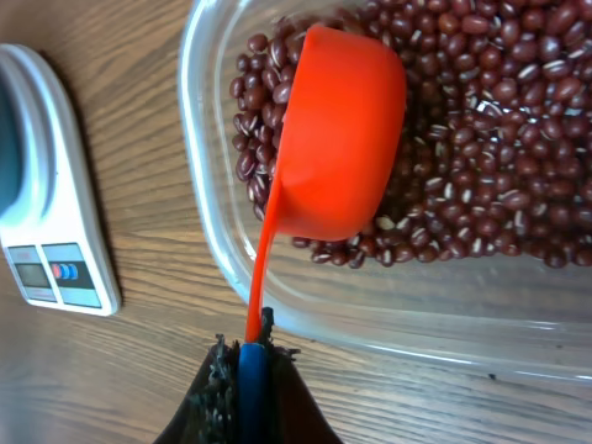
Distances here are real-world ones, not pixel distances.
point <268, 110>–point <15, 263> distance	35 centimetres.
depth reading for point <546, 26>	12 centimetres.
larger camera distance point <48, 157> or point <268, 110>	Point <48, 157>.
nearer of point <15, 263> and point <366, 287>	Point <366, 287>.
